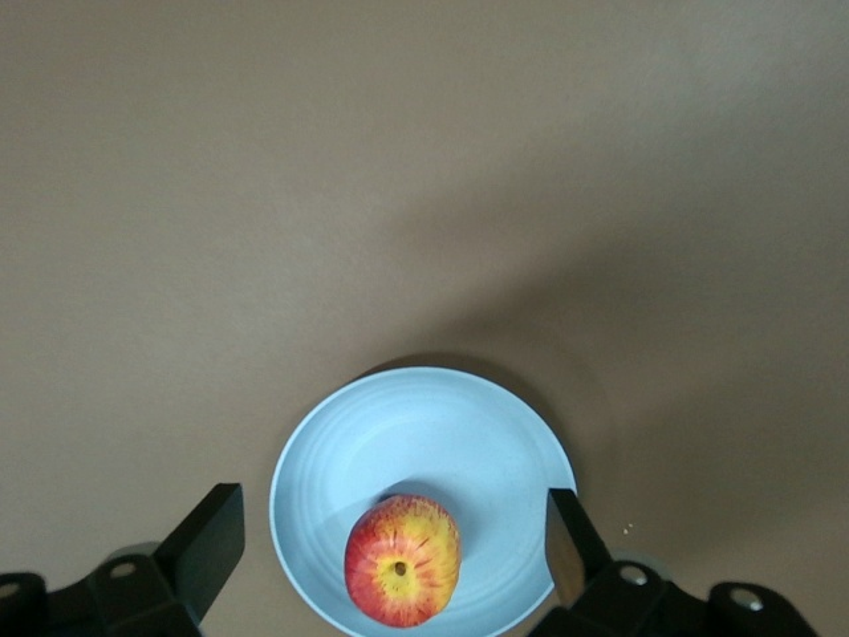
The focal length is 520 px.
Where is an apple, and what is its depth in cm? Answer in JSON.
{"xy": [402, 551], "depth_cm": 29.9}
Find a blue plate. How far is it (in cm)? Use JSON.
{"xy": [441, 434], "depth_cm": 34.5}
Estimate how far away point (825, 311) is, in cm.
33.1
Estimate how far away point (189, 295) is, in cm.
33.8
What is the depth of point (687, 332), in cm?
33.5
